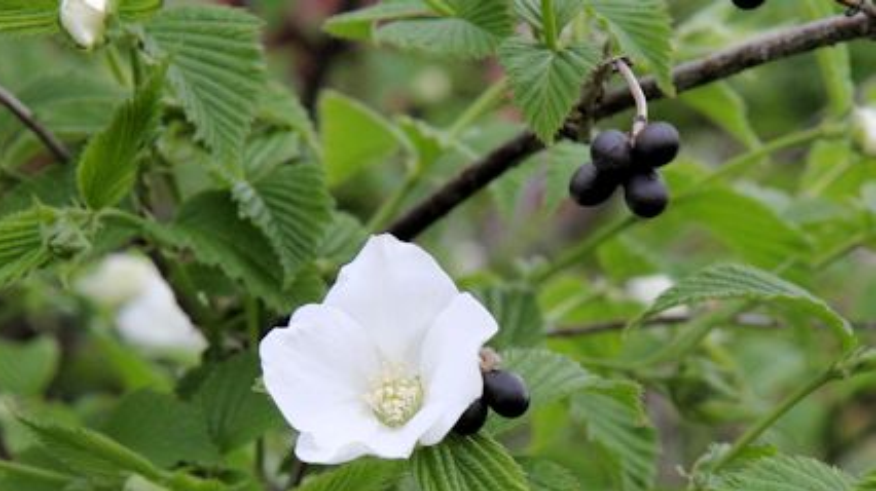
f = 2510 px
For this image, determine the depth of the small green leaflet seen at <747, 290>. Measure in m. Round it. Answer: about 0.45 meters
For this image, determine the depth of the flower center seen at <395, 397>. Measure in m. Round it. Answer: about 0.45 meters
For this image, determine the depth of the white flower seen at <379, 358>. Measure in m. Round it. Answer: about 0.46 meters
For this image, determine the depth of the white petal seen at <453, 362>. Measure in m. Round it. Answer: about 0.43 meters
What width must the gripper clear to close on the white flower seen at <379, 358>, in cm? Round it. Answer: about 4 centimeters
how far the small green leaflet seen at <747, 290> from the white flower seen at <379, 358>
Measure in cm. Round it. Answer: about 7 centimeters
